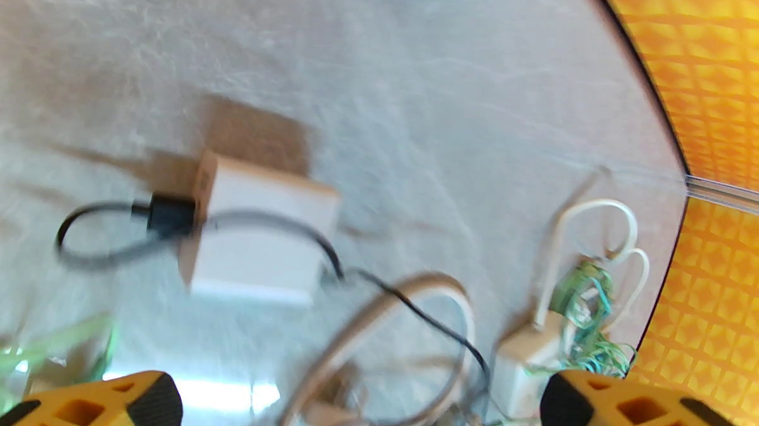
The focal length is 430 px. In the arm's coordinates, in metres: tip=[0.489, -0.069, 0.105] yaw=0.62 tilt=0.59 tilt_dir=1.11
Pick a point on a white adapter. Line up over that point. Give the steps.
White adapter: pixel (256, 262)
Where the gripper would land: (230, 276)
Offset right in the image ≈ 0.010 m
Offset up in the image ≈ 0.004 m
Image right, in the arm's axes = (cos(yaw), sin(yaw)) = (cos(0.62), sin(0.62)) = (0.814, 0.581)
Image up, in the arm's axes = (-sin(yaw), cos(yaw)) = (-0.581, 0.814)
Move = offset right × image right + offset up × image up = 0.010 × (0.814, 0.581) + 0.004 × (-0.581, 0.814) = (0.006, 0.009) m
Target = tip + move = (0.489, -0.069) + (0.006, 0.009) = (0.495, -0.060) m
Distance to move = √(0.006² + 0.009²) = 0.011 m
Lined up before moving (within 0.02 m)? 0.011 < 0.02, so yes
